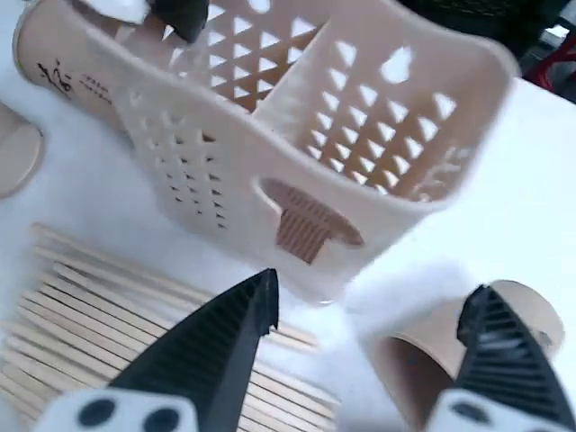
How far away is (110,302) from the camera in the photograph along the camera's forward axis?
0.812 feet

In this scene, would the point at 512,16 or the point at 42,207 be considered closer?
the point at 42,207

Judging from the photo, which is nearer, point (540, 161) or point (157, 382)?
point (157, 382)

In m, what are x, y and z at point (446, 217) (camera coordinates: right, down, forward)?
(0.111, 0.001, 0.299)

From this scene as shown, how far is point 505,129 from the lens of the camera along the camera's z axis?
13.28 inches

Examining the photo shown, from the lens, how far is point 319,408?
23.9 centimetres

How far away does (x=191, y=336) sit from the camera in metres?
0.099

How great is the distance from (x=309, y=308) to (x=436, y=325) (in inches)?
3.12

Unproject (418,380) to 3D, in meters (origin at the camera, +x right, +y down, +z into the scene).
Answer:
(0.076, 0.101, 0.252)

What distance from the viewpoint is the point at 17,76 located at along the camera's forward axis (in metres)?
0.291

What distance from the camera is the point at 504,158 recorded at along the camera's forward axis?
12.84 inches

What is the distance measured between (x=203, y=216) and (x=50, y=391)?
0.417 feet

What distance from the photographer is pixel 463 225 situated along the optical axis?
0.980ft

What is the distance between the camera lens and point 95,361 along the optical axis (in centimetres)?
23.3

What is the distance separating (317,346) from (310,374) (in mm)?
17

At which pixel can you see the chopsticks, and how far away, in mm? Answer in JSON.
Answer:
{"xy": [108, 315], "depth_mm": 244}

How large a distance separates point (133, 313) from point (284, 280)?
0.095m

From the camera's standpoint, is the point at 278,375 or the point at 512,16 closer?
the point at 278,375
